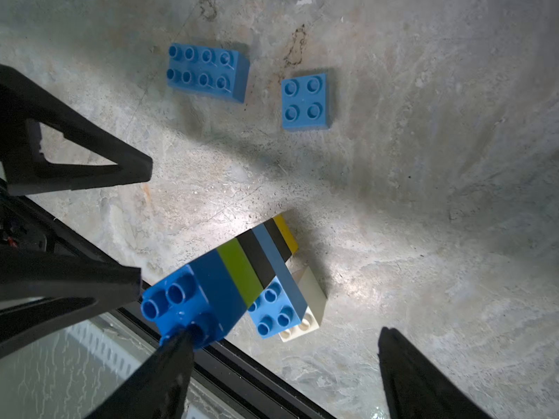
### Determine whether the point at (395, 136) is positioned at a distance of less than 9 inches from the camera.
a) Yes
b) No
a) Yes

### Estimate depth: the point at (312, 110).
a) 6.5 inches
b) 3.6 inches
a) 6.5 inches

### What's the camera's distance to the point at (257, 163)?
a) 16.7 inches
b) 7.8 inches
b) 7.8 inches

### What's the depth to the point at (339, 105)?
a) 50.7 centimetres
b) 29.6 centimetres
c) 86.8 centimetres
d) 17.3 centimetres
d) 17.3 centimetres

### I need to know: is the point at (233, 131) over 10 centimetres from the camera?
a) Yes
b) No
a) Yes

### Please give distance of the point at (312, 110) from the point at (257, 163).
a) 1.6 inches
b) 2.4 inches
b) 2.4 inches

